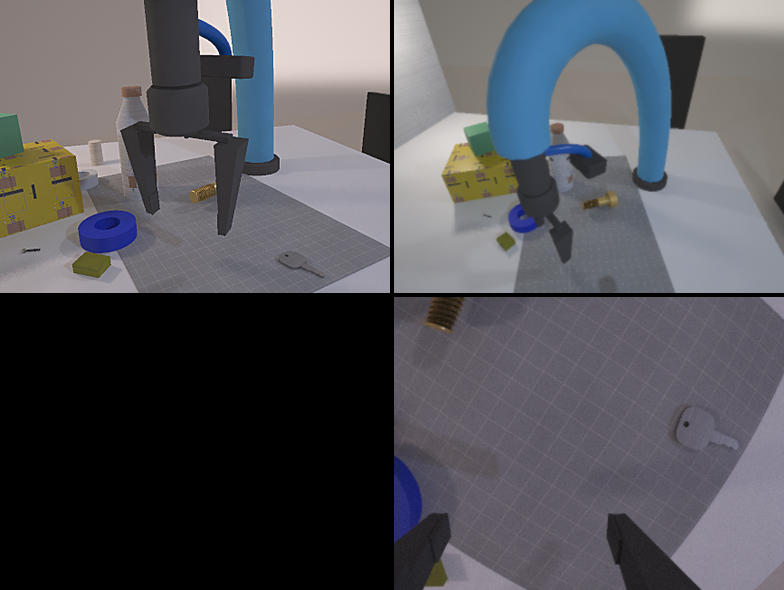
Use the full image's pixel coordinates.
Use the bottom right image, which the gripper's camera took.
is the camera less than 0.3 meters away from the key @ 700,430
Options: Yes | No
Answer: Yes
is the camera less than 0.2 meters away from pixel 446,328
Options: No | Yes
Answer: Yes
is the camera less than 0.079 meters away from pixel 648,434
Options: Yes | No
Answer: No
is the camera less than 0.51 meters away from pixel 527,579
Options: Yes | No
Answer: Yes
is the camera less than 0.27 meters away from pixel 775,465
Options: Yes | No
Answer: Yes
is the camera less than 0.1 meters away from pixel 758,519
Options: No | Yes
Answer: No
